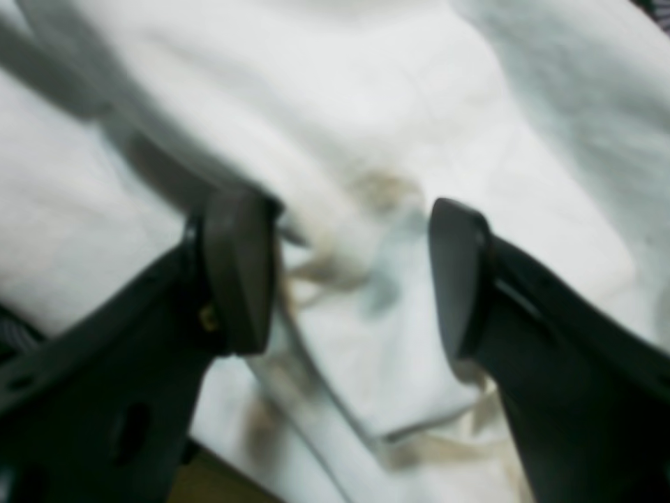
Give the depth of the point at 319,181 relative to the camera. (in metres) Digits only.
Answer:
0.120
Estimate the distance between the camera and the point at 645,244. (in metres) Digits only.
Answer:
0.128
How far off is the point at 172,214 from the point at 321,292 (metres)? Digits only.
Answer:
0.057
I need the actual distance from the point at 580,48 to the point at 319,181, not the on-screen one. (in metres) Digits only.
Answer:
0.096
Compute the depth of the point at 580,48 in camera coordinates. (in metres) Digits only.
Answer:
0.121
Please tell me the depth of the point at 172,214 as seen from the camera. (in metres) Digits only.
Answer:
0.130
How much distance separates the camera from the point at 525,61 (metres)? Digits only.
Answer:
0.129
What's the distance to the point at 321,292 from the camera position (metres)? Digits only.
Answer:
0.121
